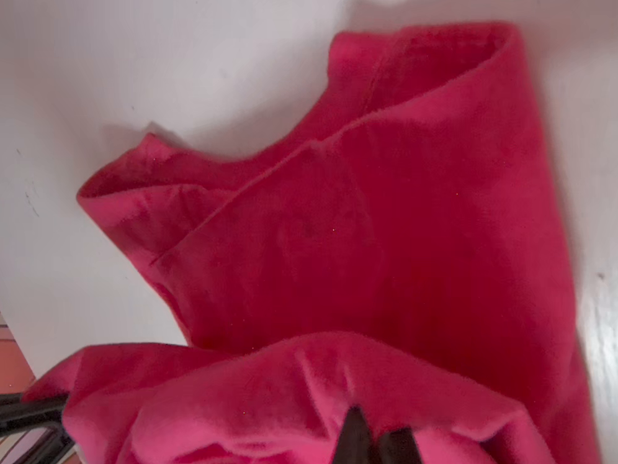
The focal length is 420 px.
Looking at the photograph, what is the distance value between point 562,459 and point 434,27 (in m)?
0.149

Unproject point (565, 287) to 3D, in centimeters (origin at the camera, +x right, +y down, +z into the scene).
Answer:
(8.3, 1.7, 12.4)

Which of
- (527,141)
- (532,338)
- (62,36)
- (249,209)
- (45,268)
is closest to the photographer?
(527,141)

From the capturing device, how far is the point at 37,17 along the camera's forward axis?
28.1 centimetres

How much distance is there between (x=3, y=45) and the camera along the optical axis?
327mm

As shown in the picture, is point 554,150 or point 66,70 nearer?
point 554,150

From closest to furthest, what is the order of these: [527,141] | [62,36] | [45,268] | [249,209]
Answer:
[527,141] < [249,209] < [62,36] < [45,268]

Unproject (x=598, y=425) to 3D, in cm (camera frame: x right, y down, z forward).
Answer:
(10.5, 6.5, 14.2)

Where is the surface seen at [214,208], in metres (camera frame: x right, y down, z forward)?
(-0.046, -0.012, 0.224)

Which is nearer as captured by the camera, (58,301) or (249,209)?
(249,209)

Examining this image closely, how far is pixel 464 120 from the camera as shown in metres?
0.117

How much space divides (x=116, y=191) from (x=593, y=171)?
0.255 meters

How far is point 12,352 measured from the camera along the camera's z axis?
2.389ft

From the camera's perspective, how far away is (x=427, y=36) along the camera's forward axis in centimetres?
12.1

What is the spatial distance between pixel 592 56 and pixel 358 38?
0.073m

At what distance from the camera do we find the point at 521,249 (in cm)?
12.4

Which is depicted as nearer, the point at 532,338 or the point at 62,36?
the point at 532,338

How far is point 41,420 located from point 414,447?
22.8 cm

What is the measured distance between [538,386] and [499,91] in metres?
0.096

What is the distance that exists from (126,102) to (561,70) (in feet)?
0.754

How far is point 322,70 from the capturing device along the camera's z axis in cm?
15.6

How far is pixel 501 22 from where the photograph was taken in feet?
0.355

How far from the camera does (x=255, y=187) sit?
19.7 centimetres
